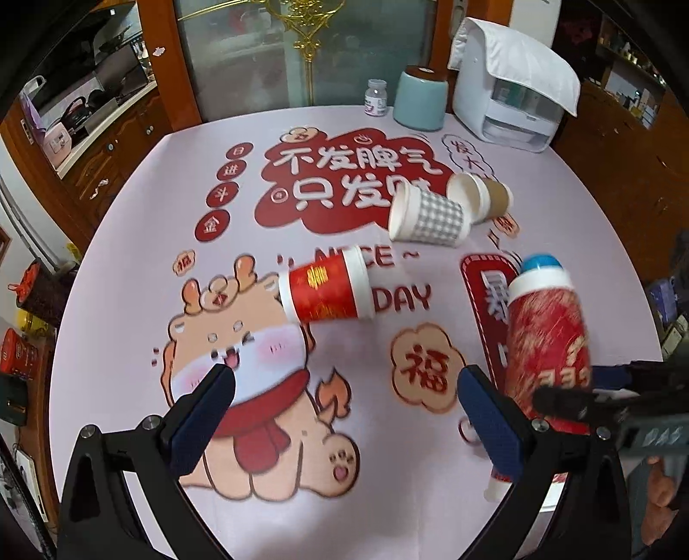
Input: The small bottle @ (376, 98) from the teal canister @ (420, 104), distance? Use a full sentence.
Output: The estimated distance from the teal canister to the small bottle is 0.106 m.
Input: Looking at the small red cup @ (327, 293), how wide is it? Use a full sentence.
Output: From the image, the width of the small red cup @ (327, 293) is estimated at 0.055 m.
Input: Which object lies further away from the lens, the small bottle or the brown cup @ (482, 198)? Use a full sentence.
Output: Given the small bottle and the brown cup @ (482, 198), the farther one from the lens is the small bottle.
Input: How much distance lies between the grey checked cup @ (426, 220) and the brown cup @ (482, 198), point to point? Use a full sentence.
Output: The distance of the grey checked cup @ (426, 220) from the brown cup @ (482, 198) is about 0.096 m.
